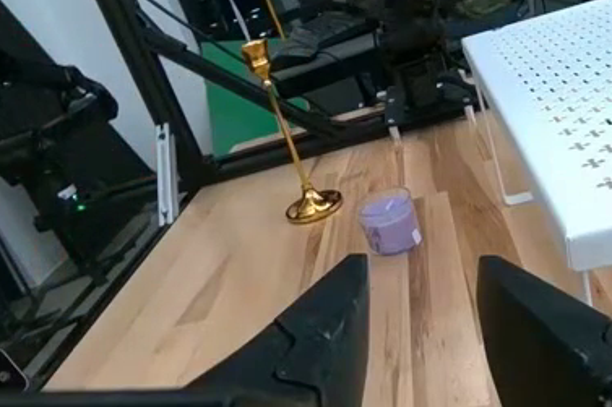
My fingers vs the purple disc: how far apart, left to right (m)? left: 0.003 m
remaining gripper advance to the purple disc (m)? 0.317 m
